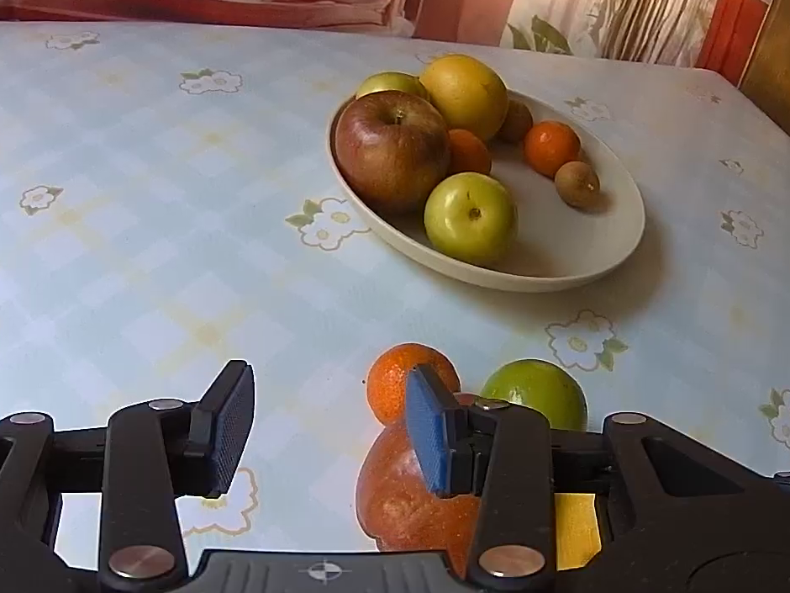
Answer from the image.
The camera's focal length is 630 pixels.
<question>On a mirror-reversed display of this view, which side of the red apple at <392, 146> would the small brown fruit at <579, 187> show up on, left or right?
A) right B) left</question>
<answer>B)</answer>
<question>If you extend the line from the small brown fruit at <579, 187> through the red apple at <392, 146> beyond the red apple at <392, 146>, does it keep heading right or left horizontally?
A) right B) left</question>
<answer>B)</answer>
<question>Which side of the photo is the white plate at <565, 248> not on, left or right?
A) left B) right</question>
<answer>A)</answer>
